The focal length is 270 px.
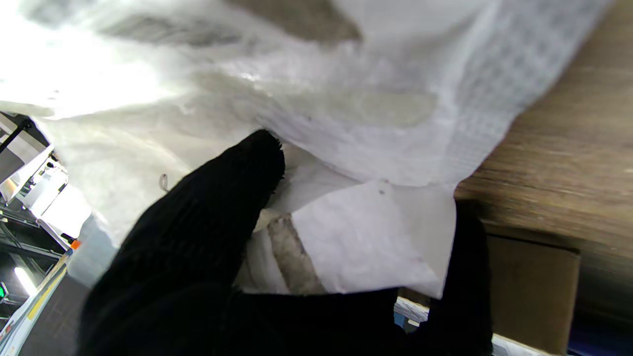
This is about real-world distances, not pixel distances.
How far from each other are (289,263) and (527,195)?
8.6cm

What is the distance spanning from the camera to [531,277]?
0.12 meters

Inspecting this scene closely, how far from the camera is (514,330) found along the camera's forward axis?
0.359 feet

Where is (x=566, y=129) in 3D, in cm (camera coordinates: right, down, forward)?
(6.6, -1.3, 6.7)

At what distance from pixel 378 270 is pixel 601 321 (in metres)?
0.18

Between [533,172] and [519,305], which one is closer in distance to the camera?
[533,172]

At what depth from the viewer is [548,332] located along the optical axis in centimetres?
10.3

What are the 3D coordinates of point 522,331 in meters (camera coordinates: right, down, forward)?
(0.089, 0.060, 0.108)

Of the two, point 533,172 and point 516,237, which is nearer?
point 533,172

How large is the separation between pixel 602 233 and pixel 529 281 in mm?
34

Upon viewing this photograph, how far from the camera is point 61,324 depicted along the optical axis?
2.413 ft

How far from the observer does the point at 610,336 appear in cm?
14.9

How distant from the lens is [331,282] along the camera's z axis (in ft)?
0.25

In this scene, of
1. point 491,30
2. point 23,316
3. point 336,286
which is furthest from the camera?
point 23,316

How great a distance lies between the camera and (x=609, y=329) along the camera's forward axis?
15.4 centimetres

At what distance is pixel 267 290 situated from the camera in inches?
3.14

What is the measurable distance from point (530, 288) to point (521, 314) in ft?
0.04

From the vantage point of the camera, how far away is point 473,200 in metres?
0.11

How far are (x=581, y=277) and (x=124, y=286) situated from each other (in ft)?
0.60

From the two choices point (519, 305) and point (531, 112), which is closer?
point (531, 112)

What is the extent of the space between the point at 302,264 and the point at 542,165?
0.08 m

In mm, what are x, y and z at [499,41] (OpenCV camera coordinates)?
(36, -26, 49)

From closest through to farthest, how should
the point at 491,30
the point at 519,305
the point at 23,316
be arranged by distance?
the point at 491,30 → the point at 519,305 → the point at 23,316
